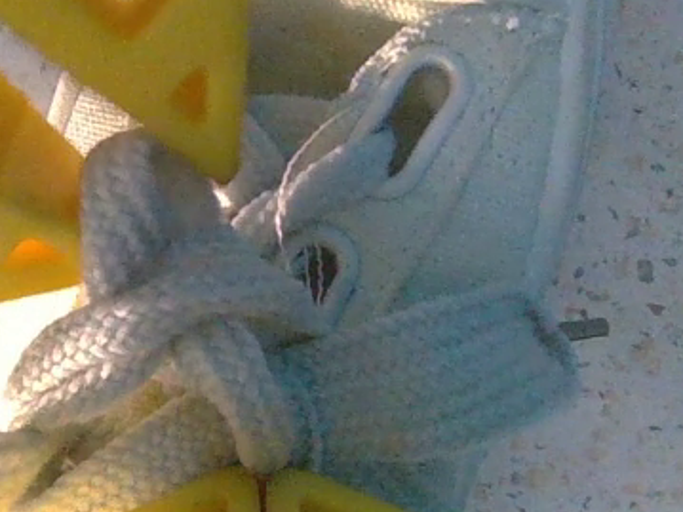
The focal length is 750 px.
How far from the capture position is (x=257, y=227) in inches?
4.01

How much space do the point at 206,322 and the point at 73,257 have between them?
0.055 feet

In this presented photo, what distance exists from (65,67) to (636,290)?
0.13 m

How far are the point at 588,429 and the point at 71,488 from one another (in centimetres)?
11.4

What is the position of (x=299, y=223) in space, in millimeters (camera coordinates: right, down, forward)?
(-6, -4, 103)

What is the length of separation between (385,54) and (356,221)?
2.5cm

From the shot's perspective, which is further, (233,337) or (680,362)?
(680,362)

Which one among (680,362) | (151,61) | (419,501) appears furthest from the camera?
(680,362)

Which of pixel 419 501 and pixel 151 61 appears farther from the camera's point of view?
pixel 419 501

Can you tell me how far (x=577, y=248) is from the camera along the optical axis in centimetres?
15.9

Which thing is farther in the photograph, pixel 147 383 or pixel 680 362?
pixel 680 362

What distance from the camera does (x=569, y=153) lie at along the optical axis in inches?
4.49

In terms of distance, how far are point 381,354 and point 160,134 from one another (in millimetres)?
37

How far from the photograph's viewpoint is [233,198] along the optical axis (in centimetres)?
10.5

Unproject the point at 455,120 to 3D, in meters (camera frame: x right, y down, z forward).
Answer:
(0.016, -0.019, 0.109)

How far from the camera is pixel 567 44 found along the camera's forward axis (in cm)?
11.3

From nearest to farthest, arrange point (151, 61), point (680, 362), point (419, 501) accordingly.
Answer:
point (151, 61) → point (419, 501) → point (680, 362)

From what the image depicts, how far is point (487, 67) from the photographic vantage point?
110mm

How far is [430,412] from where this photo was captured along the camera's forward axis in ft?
0.30

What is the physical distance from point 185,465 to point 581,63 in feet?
0.27

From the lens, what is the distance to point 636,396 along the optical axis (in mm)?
158

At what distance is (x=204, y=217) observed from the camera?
85 mm

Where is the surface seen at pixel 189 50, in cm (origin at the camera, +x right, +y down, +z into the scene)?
(-1.5, -2.0, 6.9)
